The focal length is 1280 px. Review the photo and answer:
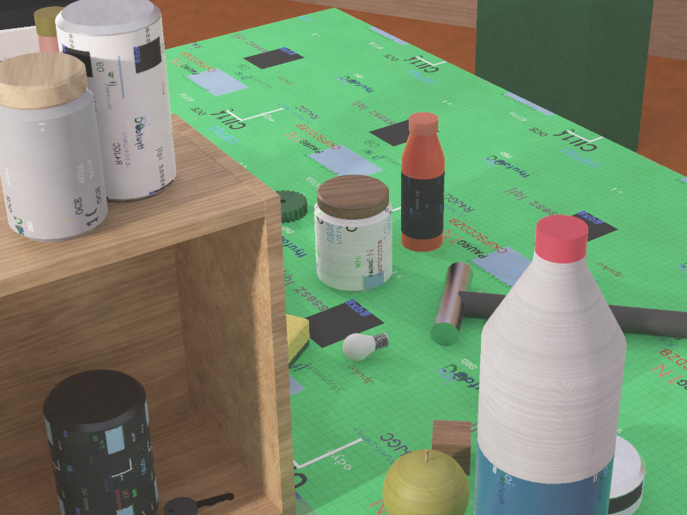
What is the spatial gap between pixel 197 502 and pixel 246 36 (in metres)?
1.04

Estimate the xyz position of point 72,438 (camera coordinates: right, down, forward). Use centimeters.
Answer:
(-19.1, 12.7, 90.2)

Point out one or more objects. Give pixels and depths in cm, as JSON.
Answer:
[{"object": "jar", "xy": [50, 148], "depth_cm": 76.0}]

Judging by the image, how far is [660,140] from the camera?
3310 millimetres

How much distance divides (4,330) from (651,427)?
535 millimetres

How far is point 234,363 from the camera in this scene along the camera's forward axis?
97.3 cm

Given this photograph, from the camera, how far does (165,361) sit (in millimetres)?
1060

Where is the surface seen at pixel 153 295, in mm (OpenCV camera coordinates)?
(-152, 31, 1025)

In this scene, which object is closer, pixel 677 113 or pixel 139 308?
pixel 139 308

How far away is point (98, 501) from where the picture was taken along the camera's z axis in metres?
0.93

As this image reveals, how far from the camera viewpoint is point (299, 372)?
1157 mm

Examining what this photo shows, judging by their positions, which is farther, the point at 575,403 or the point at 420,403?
the point at 420,403

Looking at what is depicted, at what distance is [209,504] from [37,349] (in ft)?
0.58

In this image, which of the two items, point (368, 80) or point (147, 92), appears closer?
point (147, 92)

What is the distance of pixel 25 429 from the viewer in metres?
1.01

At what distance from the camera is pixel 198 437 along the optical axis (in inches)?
41.72

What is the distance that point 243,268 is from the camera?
2.968 feet

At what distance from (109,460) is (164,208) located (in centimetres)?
20.1
